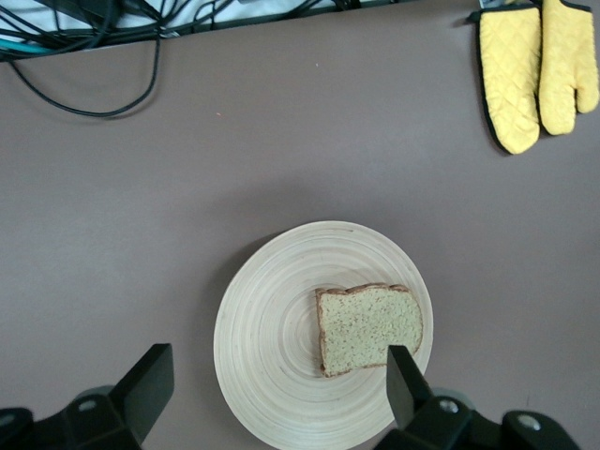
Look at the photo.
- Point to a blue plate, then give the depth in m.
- I'd need a view that shows the blue plate, and this one doesn't.
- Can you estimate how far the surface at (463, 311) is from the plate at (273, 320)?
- They're about 0.318 m apart.
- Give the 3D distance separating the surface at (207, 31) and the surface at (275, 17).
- About 0.094 m, straight-line.
